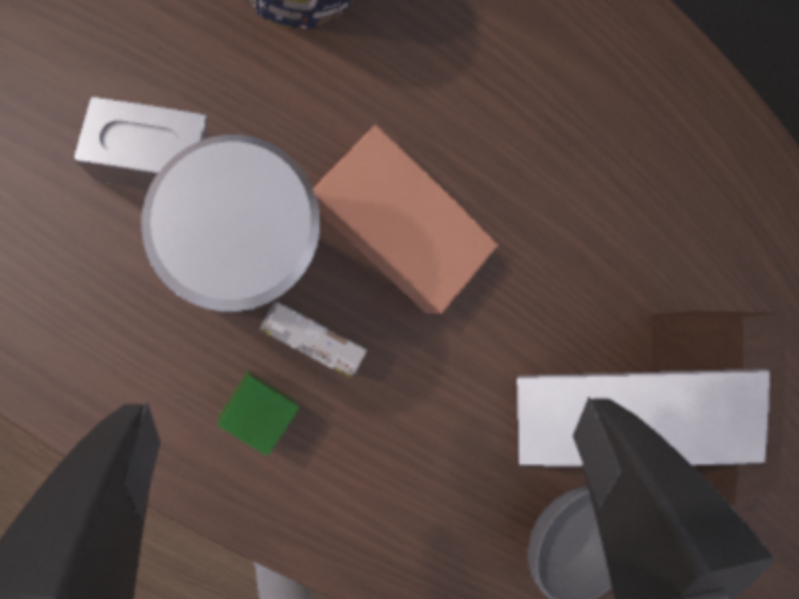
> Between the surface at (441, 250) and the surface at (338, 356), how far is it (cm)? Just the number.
8.2
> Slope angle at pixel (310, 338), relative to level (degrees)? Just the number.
0
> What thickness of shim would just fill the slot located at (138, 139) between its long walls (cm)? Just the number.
1.7
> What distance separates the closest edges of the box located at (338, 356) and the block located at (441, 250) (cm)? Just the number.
4.4
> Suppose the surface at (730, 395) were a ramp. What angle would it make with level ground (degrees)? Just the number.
38
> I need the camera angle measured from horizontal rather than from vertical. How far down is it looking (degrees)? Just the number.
73
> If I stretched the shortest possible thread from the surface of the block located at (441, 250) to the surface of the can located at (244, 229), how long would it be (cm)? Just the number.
1.9
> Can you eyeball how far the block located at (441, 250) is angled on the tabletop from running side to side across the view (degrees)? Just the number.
42
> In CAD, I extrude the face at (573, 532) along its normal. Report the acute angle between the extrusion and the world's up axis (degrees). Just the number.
0
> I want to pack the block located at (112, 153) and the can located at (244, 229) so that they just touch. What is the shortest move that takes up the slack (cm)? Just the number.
0.5
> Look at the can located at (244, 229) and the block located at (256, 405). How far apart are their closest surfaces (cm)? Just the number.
3.4
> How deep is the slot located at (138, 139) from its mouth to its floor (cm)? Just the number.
0.4
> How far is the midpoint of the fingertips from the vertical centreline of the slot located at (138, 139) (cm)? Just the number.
14.0
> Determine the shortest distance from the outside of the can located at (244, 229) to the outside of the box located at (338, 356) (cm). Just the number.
0.5
